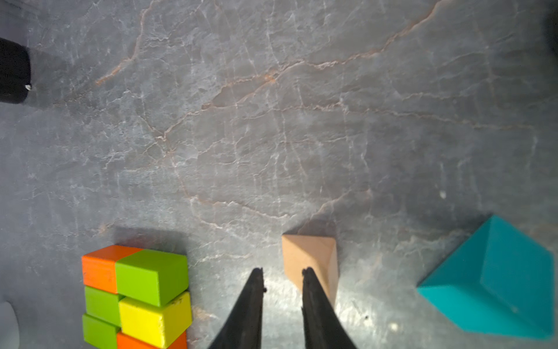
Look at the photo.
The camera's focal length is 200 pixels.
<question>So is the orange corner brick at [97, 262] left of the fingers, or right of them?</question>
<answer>Left.</answer>
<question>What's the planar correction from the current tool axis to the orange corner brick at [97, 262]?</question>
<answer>Left: 18.6 centimetres, down: 7.9 centimetres.</answer>
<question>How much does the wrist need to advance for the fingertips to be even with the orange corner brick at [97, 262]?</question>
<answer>About 7.4 centimetres.</answer>
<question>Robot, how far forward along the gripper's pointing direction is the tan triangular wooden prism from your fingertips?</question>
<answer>About 2.9 centimetres.</answer>
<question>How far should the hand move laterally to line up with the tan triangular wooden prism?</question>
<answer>Right: 1.7 centimetres.</answer>
